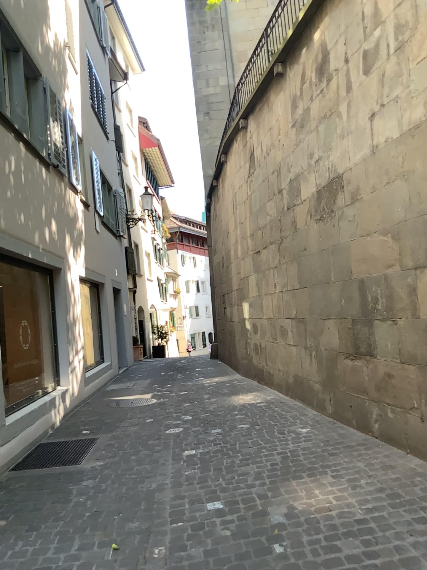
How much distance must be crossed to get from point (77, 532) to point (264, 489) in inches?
47.9

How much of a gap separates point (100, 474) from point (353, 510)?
2.08 m

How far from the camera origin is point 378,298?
388cm

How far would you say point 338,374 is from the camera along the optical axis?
182 inches

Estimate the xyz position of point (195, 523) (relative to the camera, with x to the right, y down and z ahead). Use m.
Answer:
(-0.11, 1.44, 2.86)

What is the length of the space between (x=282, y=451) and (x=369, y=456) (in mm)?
703

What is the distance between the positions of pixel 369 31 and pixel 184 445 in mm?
3900

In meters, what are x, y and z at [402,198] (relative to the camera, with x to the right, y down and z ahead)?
(1.38, -0.62, 3.47)

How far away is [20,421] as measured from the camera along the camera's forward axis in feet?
15.4

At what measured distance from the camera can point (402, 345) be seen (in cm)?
358

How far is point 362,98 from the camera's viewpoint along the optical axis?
3.94 metres

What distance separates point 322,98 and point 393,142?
4.73ft

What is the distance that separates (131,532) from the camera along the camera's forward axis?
2.83 meters

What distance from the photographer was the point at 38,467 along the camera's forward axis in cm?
415

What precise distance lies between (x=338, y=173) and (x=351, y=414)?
7.34 ft

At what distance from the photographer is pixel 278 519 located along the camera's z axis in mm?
2771

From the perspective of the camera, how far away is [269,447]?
4062 millimetres

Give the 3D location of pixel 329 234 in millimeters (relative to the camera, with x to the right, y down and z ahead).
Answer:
(1149, -496, 4746)
